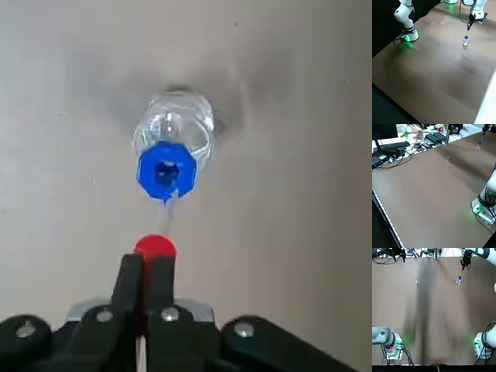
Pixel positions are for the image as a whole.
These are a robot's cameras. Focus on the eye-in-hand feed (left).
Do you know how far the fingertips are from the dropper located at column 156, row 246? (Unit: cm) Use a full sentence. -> The Euclidean distance from the gripper fingertips to the dropper located at column 156, row 246 is 1 centimeter.
